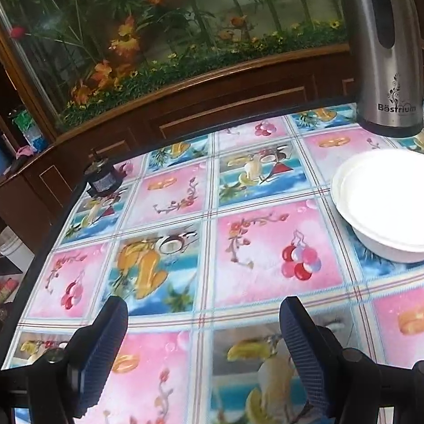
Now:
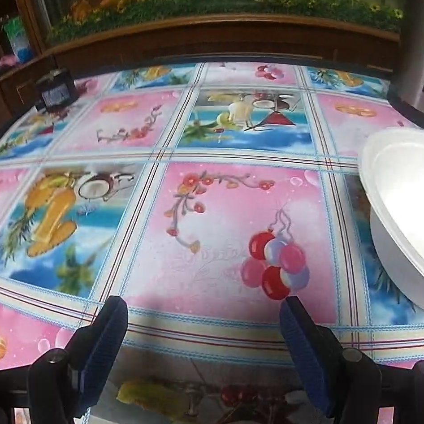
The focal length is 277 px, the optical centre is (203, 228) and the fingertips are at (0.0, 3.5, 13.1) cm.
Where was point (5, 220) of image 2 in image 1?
[105, 281]
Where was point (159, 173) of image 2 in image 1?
[213, 226]
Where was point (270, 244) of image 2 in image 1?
[294, 251]
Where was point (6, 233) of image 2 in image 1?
[109, 289]
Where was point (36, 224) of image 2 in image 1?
[134, 278]
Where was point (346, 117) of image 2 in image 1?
[328, 150]
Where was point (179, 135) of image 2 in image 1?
[216, 197]
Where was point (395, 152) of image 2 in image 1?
[356, 173]
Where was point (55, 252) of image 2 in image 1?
[158, 291]
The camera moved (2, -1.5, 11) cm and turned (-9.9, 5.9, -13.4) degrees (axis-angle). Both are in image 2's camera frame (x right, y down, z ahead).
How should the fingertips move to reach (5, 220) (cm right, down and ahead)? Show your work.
Match in image 1: (105, 281)
Lens distortion: too large to triangulate
Depth by eye ≈ 20.7 cm
Right of the camera ≈ -18.2 cm
Down from the camera ≈ -0.7 cm
Offset = (right, down, depth) - fingertips = (-18.2, -0.7, 20.7) - (0.0, 3.5, 13.1) = (-18.2, -4.2, 7.6) cm
Between the fingers? no
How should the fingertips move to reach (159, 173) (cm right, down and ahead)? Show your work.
Match in image 1: (213, 226)
Lens distortion: small
Without the rotation = (213, 226) rotated by (9.9, -5.9, 13.4) degrees = (190, 177)
Parallax in x = 190 - 159 = 31 px
Pixels from centre = 190 - 203 = -13 px
Depth = (focal length * move right - pixels from centre * move ahead) / parallax = (277 * 2 - (-13) * 11) / 31 = (554 - (-143)) / 31 = 697 / 31 = 22.5 cm
Right of the camera ≈ -3.7 cm
Down from the camera ≈ -4.6 cm
Offset = (right, down, depth) - fingertips = (-3.7, -4.6, 22.5) - (0.0, 3.5, 13.1) = (-3.7, -8.1, 9.4) cm
Between the fingers? no
